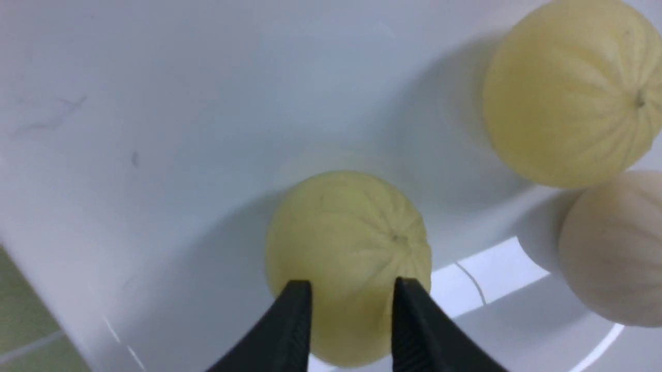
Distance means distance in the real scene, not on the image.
[request] What's the length of the vector from the point at column 373, row 288 to the point at column 588, row 28?
[reply] 8.9 cm.
[request] I want to know how far the point at column 161, row 259 is from the camera.
[reply] 15.8 cm.
[request] Compare the point at column 284, row 61 with the point at column 588, row 28: which one is closer to the camera?
[reply] The point at column 588, row 28.
[request] Checking: how far is the point at column 493, row 47 from my camera right now?
[reply] 15.7 cm.
[request] distance the point at column 284, row 61 and the point at column 493, row 47
[reply] 7.0 cm.
[request] i need the depth for the point at column 225, row 143
[reply] 15.3 cm.
